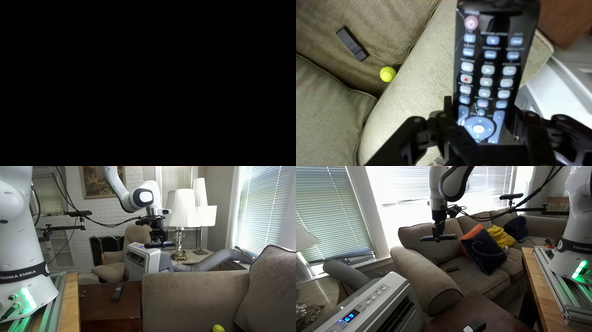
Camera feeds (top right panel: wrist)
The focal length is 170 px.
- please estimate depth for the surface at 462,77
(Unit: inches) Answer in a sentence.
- I'd estimate 5.0 inches.
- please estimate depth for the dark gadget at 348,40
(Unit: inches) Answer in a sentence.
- I'd estimate 25.2 inches.
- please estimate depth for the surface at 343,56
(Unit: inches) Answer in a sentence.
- I'd estimate 26.6 inches.
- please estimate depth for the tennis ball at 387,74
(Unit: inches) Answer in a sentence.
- I'd estimate 27.0 inches.
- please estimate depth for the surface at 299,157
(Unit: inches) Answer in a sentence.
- I'd estimate 19.3 inches.
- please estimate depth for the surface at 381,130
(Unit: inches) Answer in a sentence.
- I'd estimate 21.6 inches.
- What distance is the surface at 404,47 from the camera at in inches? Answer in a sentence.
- Its depth is about 26.5 inches.
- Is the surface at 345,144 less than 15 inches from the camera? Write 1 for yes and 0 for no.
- 0
